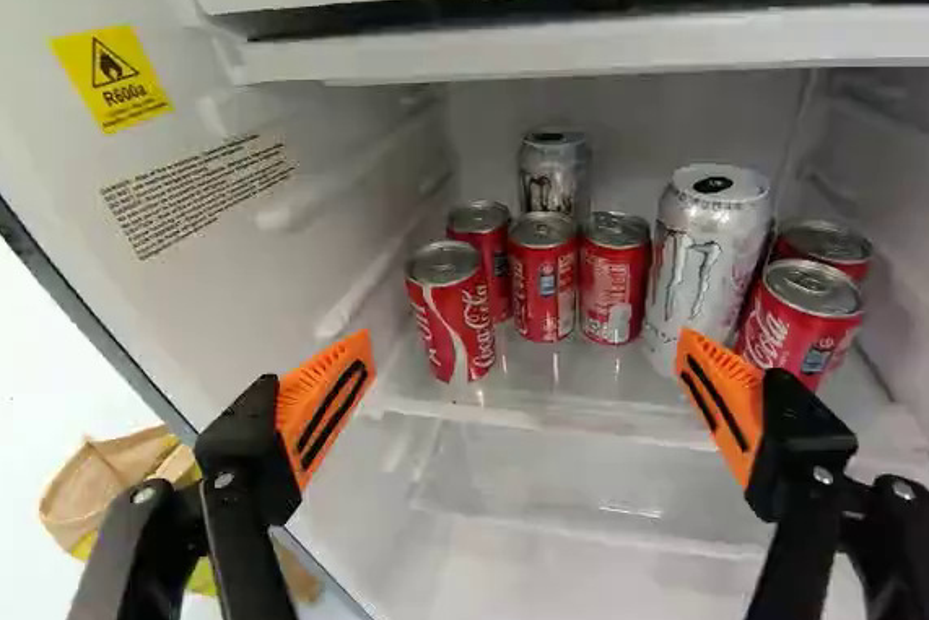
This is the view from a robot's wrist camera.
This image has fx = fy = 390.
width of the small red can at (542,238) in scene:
0.048 m
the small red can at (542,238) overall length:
0.109 m
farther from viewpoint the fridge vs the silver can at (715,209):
the fridge
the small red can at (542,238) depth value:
0.293 m
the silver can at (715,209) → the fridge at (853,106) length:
0.218 m
